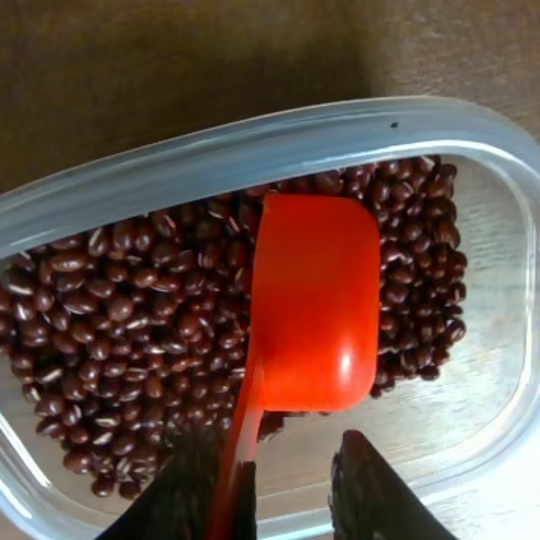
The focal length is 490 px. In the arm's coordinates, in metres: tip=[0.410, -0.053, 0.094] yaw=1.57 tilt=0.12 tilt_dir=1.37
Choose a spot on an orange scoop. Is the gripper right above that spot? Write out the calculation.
Orange scoop: pixel (310, 372)
Where the gripper would land: (273, 386)
Gap right in the image ~ 0.008 m
Gap up in the image ~ 0.004 m
Image right, in the arm's axes = (cos(yaw), sin(yaw)) = (cos(1.57), sin(1.57)) = (0.001, 1.000)
Image up, in the arm's axes = (-sin(yaw), cos(yaw)) = (-1.000, 0.001)
Move = gap right * image right + gap up * image up = 0.008 * (0.001, 1.000) + 0.004 * (-1.000, 0.001) = (-0.004, 0.008) m
Goal = tip + move = (0.410, -0.053) + (-0.004, 0.008) = (0.406, -0.045) m
Length of the move = sqrt((-0.004)**2 + 0.008**2) = 0.009 m
Lined up (within 0.02 m)? 0.009 < 0.02, so yes
